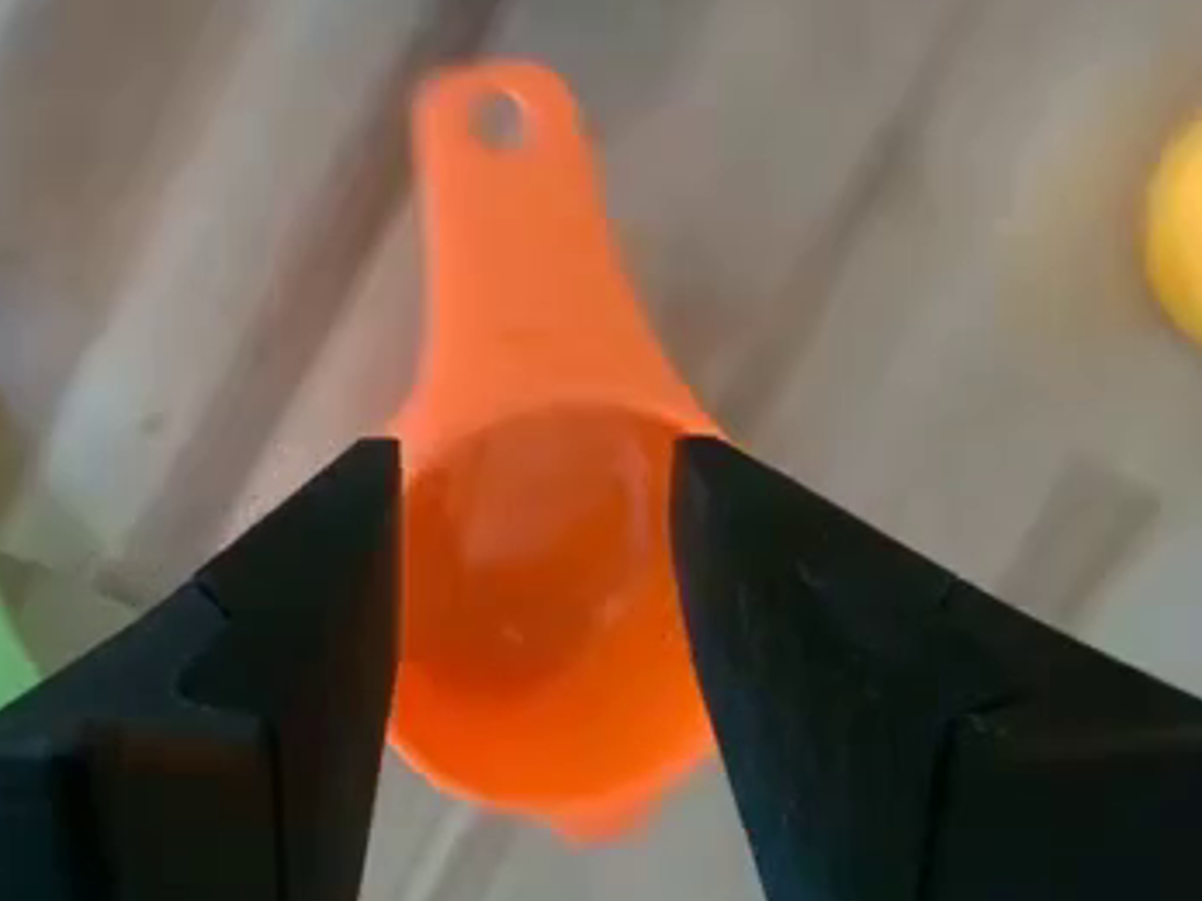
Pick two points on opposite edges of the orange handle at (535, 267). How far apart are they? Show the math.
Physical size ≈ 6.3 cm
Edges: (509, 60), (553, 407)
Size in pixels = √((553 − 509)² + (407 − 60)²) = 350 px
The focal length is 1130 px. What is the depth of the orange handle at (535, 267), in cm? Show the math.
Distance = focal length × physical size ÷ size in pixels = 1130 × 6.3 ÷ 350 = 20.3 cm
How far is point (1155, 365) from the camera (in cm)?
28.1
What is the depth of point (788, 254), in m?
0.260
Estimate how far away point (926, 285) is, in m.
0.267
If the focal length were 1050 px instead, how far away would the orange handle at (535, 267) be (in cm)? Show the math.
Distance = focal length × physical size ÷ size in pixels = 1050 × 6.3 ÷ 350 = 18.9 cm
